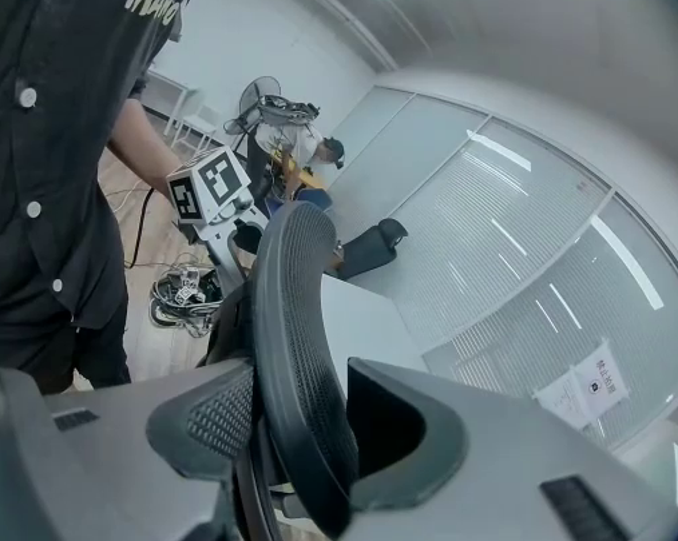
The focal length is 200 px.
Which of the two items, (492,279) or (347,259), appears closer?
(492,279)

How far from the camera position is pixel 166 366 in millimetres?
742

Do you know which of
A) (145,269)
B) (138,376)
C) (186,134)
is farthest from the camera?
(186,134)

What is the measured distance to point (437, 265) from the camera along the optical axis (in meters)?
1.315

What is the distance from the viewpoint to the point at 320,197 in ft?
6.026

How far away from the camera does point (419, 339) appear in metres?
1.257

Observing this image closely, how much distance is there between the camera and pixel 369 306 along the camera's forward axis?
44.09 inches

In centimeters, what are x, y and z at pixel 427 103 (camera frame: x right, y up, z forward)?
(97.2, 170.1, 168.6)

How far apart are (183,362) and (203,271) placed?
58.5 centimetres

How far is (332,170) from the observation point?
8.221 feet

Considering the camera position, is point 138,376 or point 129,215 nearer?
point 138,376

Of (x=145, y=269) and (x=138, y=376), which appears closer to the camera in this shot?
(x=138, y=376)

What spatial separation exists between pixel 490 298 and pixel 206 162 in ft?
4.457

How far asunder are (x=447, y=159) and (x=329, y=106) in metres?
2.220

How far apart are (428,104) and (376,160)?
0.822 metres

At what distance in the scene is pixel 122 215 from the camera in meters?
0.904

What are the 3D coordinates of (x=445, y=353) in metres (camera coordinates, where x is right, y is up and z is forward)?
(0.649, -0.492, 1.126)

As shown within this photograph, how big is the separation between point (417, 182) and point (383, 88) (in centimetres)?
192.3

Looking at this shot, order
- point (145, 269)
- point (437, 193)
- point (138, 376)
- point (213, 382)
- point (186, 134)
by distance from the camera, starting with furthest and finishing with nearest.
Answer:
point (186, 134), point (437, 193), point (145, 269), point (138, 376), point (213, 382)

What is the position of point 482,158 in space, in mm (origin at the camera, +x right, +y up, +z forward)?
(1064, 794, 1231)

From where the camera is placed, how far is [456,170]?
135.7 centimetres

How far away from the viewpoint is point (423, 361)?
118.6cm

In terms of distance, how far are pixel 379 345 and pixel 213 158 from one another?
96.2 cm
